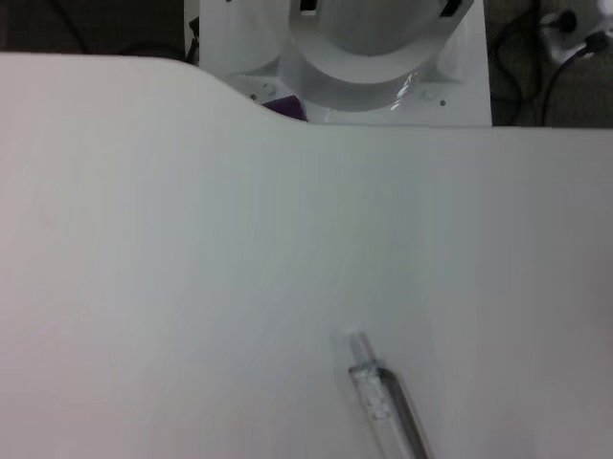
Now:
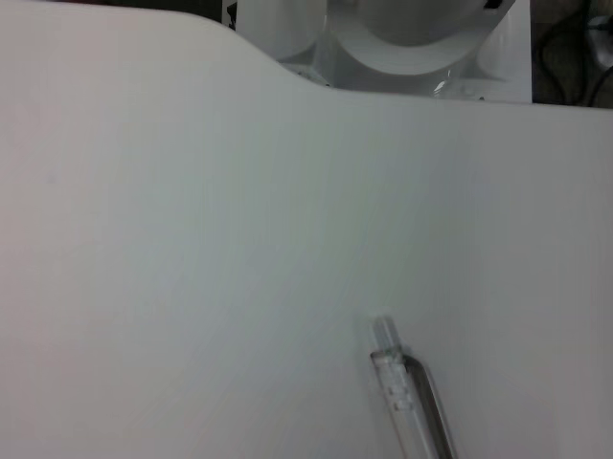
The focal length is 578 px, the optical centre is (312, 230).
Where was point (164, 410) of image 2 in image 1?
[160, 434]
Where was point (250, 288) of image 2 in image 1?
[234, 314]
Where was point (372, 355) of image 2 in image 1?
[350, 370]
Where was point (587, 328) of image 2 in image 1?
[542, 331]
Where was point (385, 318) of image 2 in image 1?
[359, 335]
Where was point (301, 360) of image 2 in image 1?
[285, 379]
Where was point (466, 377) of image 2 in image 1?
[436, 383]
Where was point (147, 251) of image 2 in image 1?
[135, 286]
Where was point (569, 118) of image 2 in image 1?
[516, 140]
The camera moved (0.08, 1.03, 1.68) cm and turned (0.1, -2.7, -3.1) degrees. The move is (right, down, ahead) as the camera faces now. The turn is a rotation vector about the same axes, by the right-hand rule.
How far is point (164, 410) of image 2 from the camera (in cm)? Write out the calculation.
Match in image 1: (160, 434)
Lens distortion: small
With the camera's turn undone = (160, 434) rotated by (-0.1, 2.7, 3.1) degrees = (178, 425)
Shift in y = 425 - 410 = 15 px
Pixels from centre = 425 - 230 = 195 px
Depth = (focal length · move down - pixels from centre · move ahead) / shift = (578 · 1.03 - 195 · 1.68) / 15 = (595.34 - 327.6) / 15 = 267.74 / 15 = 17.8 cm
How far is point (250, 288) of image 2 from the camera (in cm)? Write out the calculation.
Match in image 1: (234, 314)
Lens distortion: small
With the camera's turn undone = (234, 314) rotated by (-0.1, 2.7, 3.1) degrees = (257, 311)
Shift in y = 311 - 288 = 23 px
Pixels from centre = 311 - 230 = 81 px
Depth = (focal length · move down - pixels from centre · move ahead) / shift = (578 · 1.03 - 81 · 1.68) / 23 = (595.34 - 136.08) / 23 = 459.26 / 23 = 20.0 cm
